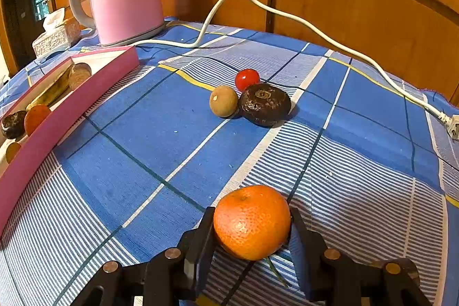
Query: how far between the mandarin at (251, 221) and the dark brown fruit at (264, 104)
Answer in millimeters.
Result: 104
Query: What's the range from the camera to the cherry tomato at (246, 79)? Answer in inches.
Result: 7.6
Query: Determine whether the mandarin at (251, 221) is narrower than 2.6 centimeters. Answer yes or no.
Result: No.
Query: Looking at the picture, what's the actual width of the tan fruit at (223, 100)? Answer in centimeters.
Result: 2.4
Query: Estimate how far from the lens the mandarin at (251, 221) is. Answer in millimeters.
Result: 93
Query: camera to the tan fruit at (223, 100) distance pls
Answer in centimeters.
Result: 17.1
